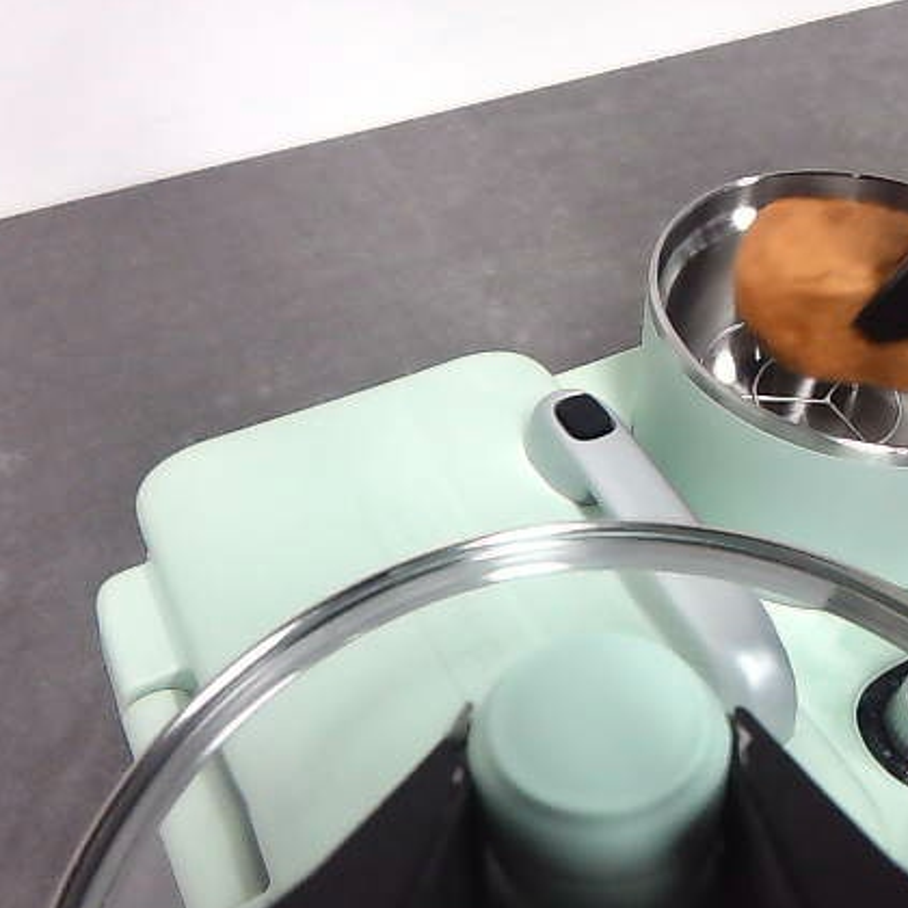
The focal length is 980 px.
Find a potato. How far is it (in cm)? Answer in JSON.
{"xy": [826, 286], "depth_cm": 34.5}
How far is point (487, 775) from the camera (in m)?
0.10
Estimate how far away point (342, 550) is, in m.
0.34
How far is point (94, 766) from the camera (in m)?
0.38
